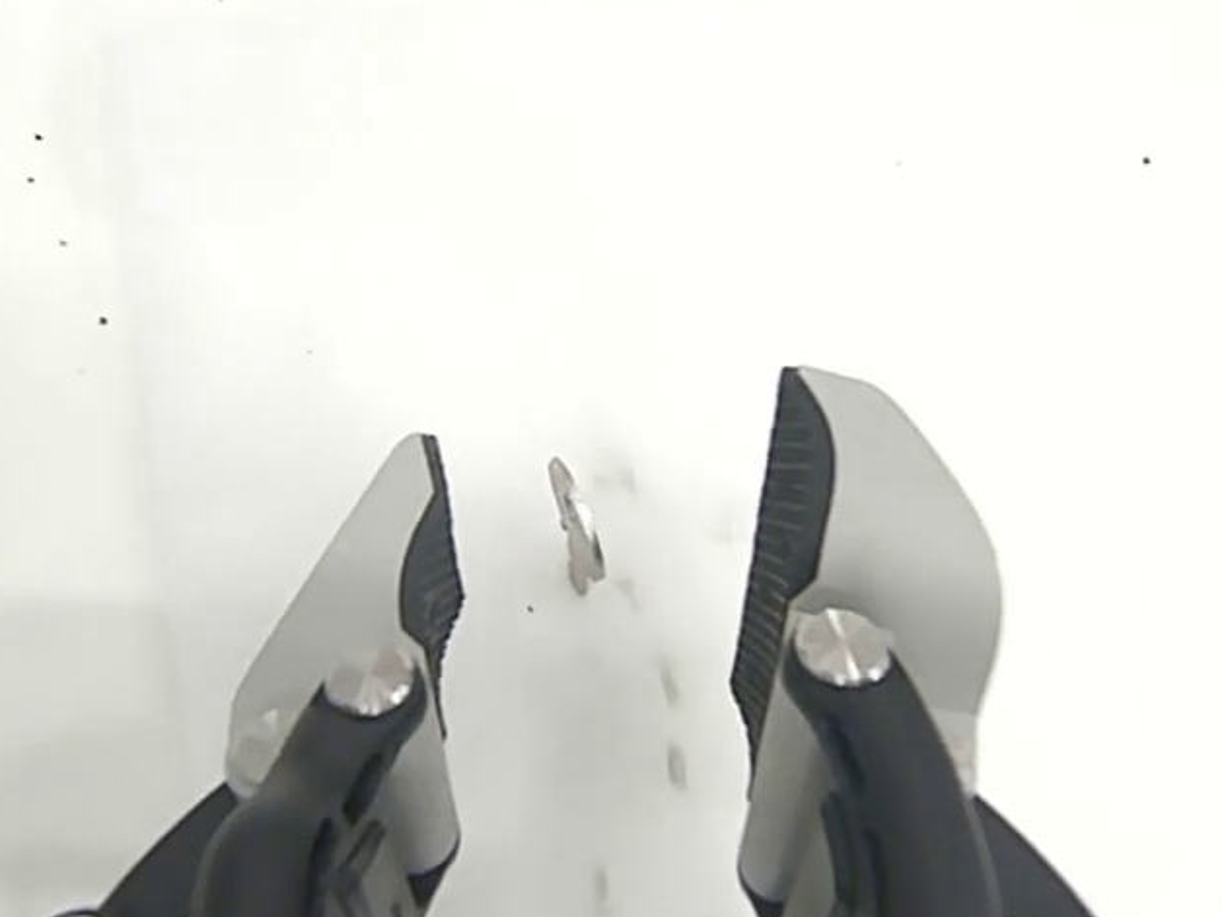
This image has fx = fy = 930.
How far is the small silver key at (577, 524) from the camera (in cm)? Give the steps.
Real span ≈ 2.3 cm
Edge pixels: (563, 460), (591, 587)
Span in pixels = √((591 − 563)² + (587 − 460)²) = 130 px
Depth = focal length × real span / span in pixels = 930 × 2.3 / 130 = 16.5 cm
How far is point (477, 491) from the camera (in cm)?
16.1
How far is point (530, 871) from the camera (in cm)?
14.9
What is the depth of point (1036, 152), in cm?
20.4
